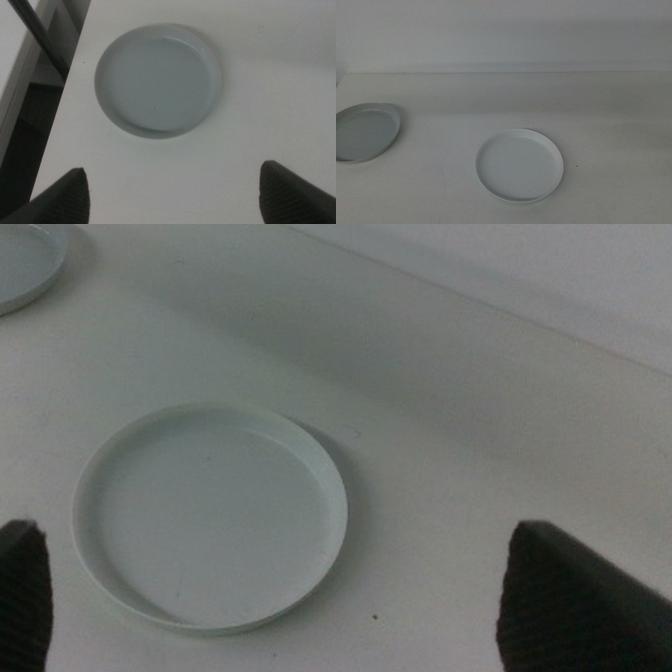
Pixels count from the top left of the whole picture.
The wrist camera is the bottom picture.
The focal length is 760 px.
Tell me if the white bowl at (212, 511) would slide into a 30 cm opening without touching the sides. Yep.
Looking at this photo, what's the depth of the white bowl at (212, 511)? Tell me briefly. I'd estimate 52.6 cm.
